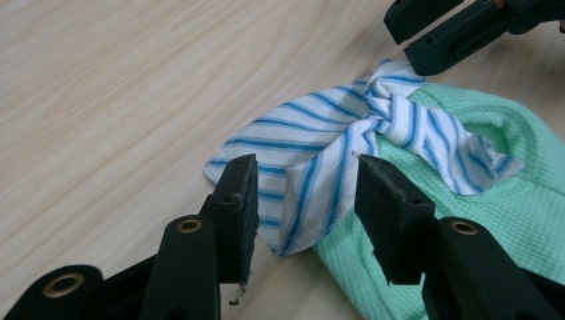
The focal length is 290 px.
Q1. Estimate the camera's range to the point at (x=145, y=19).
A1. I'd say 20.9cm.

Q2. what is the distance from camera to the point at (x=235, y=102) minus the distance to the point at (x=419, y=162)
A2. Roughly 3.8cm farther from the camera.

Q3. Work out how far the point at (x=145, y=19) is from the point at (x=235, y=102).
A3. approx 10.0cm

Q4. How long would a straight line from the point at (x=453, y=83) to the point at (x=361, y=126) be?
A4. Roughly 13.3cm.

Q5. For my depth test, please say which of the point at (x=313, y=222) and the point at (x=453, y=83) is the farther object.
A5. The point at (x=453, y=83) is the more distant one.

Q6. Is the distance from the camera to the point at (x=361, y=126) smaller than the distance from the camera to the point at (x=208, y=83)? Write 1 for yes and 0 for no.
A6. 1

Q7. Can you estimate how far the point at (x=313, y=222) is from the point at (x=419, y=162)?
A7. About 6.2cm.

